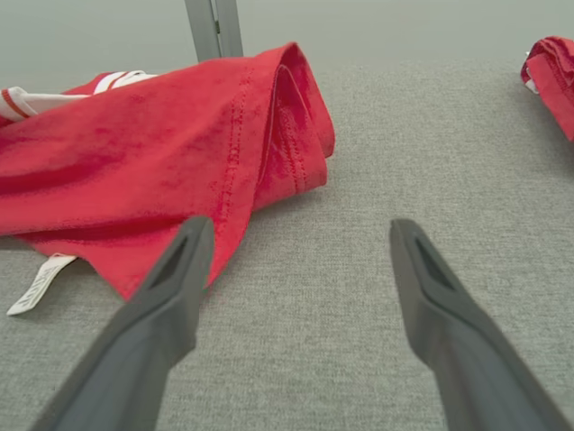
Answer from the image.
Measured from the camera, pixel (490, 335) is 0.075 m away.
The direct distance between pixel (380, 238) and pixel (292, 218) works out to 0.045 m.
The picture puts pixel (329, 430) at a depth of 0.155 m.
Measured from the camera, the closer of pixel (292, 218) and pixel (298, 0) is pixel (292, 218).
